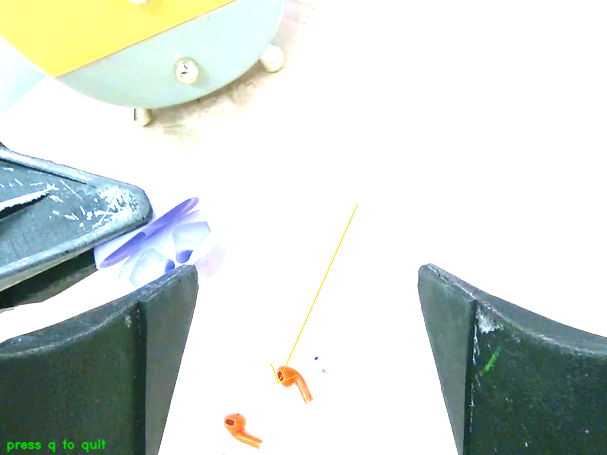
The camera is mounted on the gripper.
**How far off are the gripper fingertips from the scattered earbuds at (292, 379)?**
around 14.1cm

